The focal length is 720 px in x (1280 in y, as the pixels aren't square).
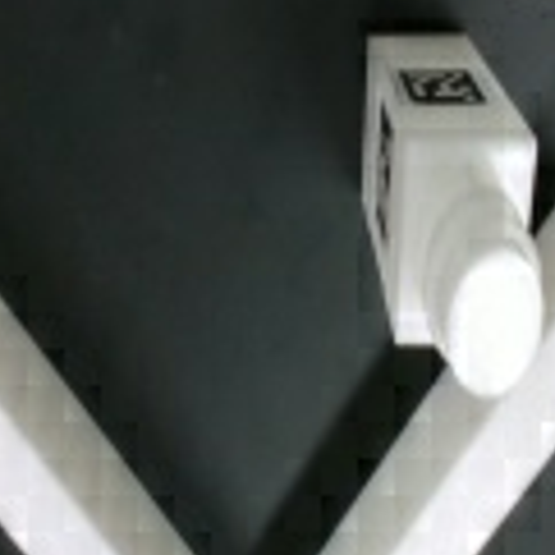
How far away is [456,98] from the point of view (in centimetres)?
19.6

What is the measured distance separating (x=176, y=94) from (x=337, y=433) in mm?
90

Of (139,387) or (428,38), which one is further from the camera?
(139,387)

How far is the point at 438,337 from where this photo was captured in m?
0.165

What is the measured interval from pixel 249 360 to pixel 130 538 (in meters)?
0.054

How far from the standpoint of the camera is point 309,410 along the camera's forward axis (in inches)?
10.28

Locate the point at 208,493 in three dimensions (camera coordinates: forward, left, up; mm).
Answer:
(268, 26, -45)

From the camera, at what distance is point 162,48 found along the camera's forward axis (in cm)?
23.0

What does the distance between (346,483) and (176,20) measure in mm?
113

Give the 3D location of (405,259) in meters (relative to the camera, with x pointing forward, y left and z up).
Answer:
(0.178, -0.031, 0.002)

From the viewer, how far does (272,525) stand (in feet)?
0.891

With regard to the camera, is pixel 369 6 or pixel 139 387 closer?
pixel 369 6

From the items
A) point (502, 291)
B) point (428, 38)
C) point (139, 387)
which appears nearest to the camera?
point (502, 291)

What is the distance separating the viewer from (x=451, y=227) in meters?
0.164

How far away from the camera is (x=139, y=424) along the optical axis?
260mm

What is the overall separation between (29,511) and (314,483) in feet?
0.331

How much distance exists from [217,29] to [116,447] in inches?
3.70

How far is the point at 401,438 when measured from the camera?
10.34 inches

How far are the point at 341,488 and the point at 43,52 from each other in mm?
135

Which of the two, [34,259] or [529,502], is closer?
[34,259]

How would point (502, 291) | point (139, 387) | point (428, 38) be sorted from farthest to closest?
point (139, 387) > point (428, 38) > point (502, 291)

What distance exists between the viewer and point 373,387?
0.852ft

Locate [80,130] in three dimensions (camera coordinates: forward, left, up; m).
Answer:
(0.235, 0.064, 0.027)
